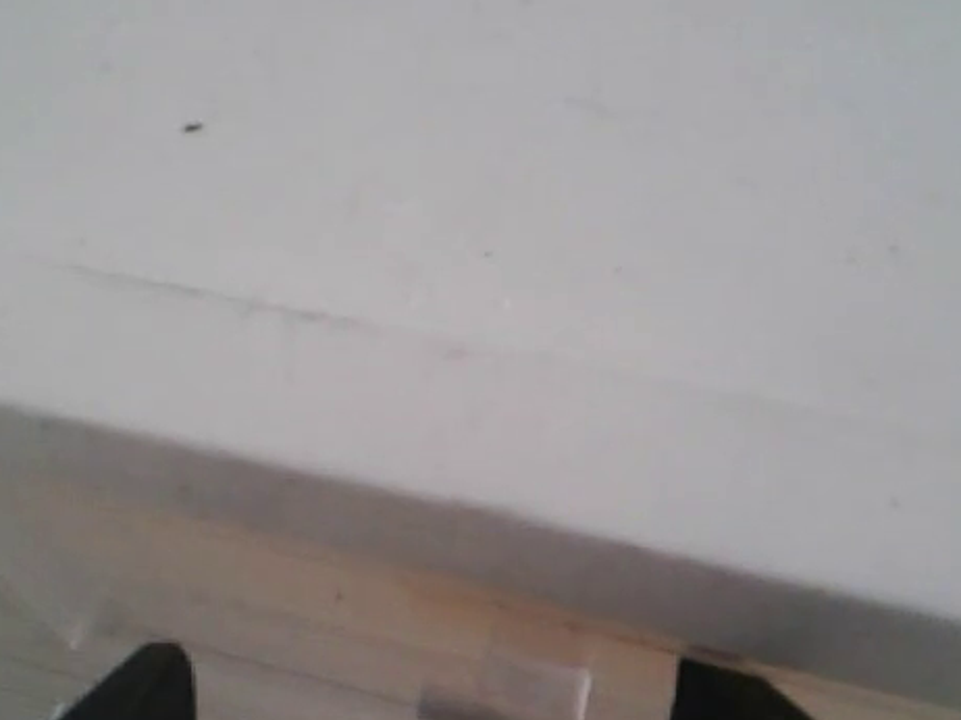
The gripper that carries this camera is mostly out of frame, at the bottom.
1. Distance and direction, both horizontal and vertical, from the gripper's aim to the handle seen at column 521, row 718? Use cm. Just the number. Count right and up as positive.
(+1.1, -1.3)
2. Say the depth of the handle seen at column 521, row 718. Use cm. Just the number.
14.1
